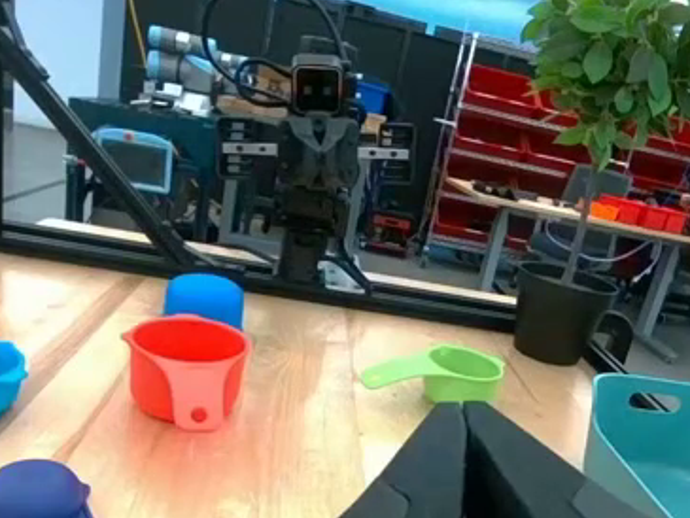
Q: When listing objects in order starting from the image's left edge, does the red cup @ (174, 337) come after or before the gripper?
A: Before
Q: Is more or less of the red cup @ (174, 337) found on the photo's left half than on its right half?
A: More
